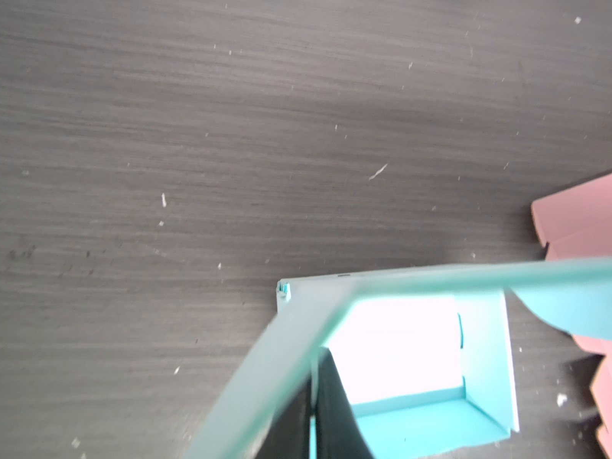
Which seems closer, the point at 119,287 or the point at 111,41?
the point at 119,287

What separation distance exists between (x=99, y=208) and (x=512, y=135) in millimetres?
394

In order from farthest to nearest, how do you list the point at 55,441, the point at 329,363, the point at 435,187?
1. the point at 435,187
2. the point at 55,441
3. the point at 329,363

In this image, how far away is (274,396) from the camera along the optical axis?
0.098 meters

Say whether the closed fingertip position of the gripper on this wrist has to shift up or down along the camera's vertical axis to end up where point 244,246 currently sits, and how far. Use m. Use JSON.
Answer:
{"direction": "up", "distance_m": 0.035}

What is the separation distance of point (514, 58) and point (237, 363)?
416 millimetres

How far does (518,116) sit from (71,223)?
430 mm

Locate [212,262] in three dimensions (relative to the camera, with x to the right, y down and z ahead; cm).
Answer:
(-7.3, 2.4, 20.5)

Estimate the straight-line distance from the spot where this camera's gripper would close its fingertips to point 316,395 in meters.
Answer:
0.021

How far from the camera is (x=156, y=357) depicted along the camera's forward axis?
0.189 m

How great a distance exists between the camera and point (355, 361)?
0.664 ft

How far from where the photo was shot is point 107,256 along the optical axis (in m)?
0.196

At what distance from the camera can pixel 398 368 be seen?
0.678ft

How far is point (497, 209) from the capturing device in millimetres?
247

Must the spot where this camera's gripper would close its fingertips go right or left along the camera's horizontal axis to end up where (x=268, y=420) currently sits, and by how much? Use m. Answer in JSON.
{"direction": "left", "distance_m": 0.024}

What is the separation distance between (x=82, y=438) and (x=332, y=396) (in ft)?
0.668

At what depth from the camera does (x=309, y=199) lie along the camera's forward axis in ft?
0.736

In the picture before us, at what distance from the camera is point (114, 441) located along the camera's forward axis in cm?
17.8

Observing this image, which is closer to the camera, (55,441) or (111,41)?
(55,441)

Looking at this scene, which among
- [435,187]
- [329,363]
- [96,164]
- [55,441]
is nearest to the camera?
[329,363]

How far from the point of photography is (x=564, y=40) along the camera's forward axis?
12.00 inches

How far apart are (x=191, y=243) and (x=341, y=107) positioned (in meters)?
0.178

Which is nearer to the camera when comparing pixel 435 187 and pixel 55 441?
pixel 55 441

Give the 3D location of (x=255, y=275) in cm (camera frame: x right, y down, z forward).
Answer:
(-4.0, 3.4, 20.7)

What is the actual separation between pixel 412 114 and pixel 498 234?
13.7 centimetres

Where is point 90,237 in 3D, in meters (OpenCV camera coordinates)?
(-0.162, 0.005, 0.197)

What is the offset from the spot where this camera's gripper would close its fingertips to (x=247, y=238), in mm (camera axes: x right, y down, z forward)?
(-49, -41, 116)
